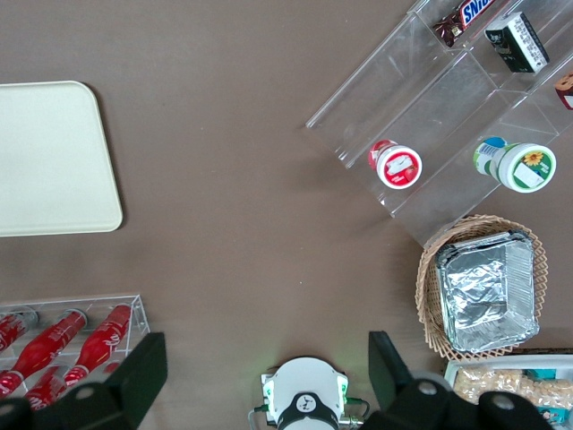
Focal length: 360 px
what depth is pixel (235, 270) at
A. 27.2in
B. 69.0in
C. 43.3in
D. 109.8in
A.
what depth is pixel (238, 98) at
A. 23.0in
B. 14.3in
A.
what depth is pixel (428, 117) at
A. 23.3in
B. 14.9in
A.
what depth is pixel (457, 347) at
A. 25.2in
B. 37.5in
A.
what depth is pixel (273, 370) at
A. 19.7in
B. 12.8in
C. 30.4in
C.
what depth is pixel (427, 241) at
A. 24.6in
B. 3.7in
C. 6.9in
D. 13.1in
A.
